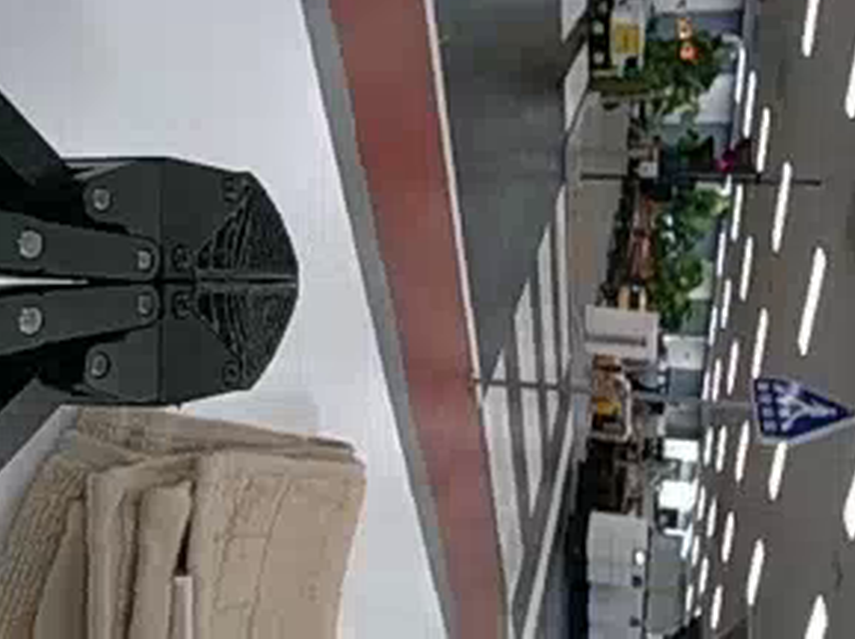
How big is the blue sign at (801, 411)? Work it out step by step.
Real size ~ 46.1 cm
Endpoints: (755, 411), (850, 411)
Size in the image = 850 - 755 = 95 px
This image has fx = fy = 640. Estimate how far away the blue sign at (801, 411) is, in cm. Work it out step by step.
Depth = focal length * real size / size in the image = 640 * 46.1 / 95 = 310.6 cm
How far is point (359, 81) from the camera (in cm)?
219.9
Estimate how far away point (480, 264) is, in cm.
386.7
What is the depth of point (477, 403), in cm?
395.1
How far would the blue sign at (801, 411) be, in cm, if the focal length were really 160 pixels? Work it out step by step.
Depth = focal length * real size / size in the image = 160 * 46.1 / 95 = 77.6 cm
